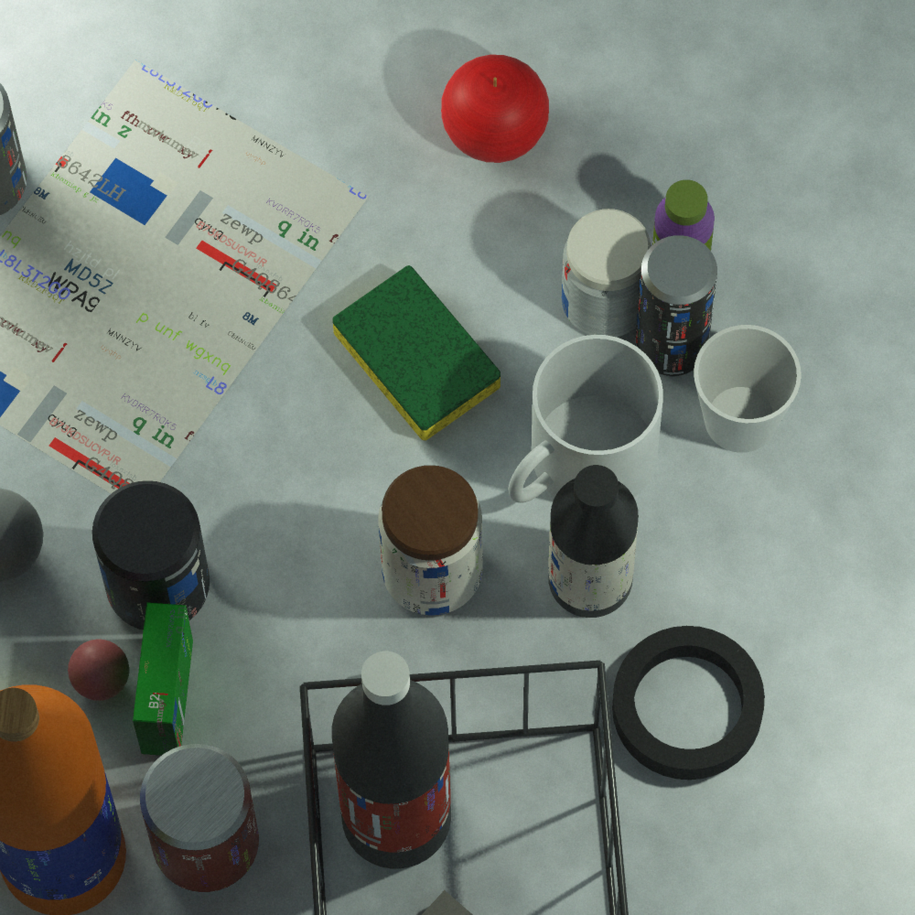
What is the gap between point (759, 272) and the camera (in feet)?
9.615

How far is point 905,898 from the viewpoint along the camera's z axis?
2750 mm

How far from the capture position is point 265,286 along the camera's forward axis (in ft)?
9.610

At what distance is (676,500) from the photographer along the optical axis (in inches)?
112.72

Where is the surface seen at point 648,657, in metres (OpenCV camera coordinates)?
(0.133, 0.139, 2.793)

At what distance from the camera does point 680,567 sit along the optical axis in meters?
2.844

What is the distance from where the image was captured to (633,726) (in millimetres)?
2774

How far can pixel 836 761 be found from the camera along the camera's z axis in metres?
2.788

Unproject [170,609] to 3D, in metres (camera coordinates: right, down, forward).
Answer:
(-0.197, 0.105, 2.756)

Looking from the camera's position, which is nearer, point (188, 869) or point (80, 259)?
point (188, 869)

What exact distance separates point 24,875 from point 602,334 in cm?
58.6

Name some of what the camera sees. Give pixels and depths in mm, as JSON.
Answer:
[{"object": "can", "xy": [150, 550], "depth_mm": 2734}, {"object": "box", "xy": [163, 678], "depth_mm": 2737}]

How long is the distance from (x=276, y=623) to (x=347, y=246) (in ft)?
0.977

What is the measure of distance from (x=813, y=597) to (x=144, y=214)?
570 millimetres

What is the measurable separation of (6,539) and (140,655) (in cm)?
13.3

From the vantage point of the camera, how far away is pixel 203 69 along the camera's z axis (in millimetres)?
2998

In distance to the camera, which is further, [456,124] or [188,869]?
[456,124]
